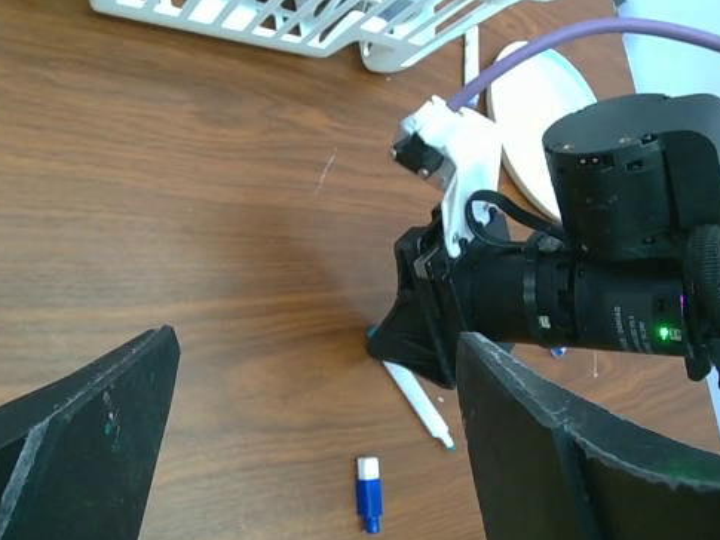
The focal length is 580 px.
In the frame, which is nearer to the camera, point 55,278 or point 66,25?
point 55,278

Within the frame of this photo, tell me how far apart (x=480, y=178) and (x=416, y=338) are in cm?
11.6

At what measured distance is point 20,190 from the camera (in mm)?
302

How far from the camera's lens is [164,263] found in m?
0.340

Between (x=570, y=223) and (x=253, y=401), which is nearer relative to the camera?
(x=570, y=223)

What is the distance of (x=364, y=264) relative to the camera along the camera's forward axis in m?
0.430

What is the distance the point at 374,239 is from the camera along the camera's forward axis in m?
0.442

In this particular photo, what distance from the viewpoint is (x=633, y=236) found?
24.2cm

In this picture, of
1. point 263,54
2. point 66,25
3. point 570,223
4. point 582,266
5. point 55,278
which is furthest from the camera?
point 263,54

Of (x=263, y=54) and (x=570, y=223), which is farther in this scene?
(x=263, y=54)

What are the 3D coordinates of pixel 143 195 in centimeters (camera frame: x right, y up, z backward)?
(-13.0, 4.5, -34.2)

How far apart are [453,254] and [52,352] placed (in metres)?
0.214

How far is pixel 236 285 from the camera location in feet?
1.197

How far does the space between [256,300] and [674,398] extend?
0.513m

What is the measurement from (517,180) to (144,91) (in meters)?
0.350

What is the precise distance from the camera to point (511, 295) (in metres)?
0.300

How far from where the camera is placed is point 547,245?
11.74 inches

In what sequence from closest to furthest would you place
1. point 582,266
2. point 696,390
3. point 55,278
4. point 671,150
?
point 671,150 → point 582,266 → point 55,278 → point 696,390

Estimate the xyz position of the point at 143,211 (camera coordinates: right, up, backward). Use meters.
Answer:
(-0.129, 0.035, -0.340)

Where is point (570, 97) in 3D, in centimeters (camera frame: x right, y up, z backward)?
(23.8, 19.6, -65.1)

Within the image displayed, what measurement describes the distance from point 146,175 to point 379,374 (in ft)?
0.676

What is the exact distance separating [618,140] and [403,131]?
0.359 ft

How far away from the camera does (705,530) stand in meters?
0.050
